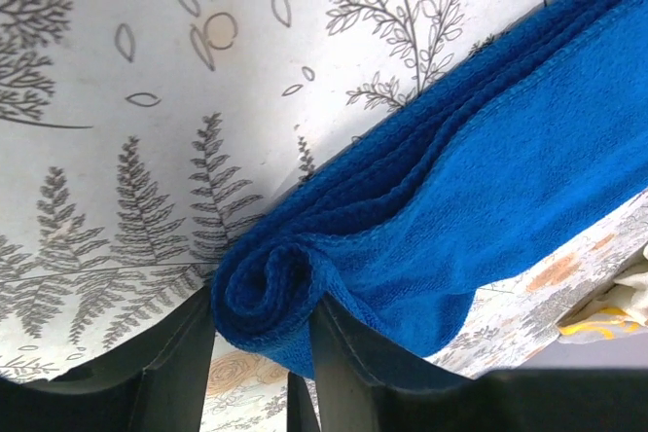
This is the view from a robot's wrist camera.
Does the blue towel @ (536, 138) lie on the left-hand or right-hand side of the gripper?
The blue towel @ (536, 138)? right.

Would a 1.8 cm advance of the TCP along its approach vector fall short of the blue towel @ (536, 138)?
yep

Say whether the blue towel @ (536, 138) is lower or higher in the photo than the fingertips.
The blue towel @ (536, 138) is higher in the photo.

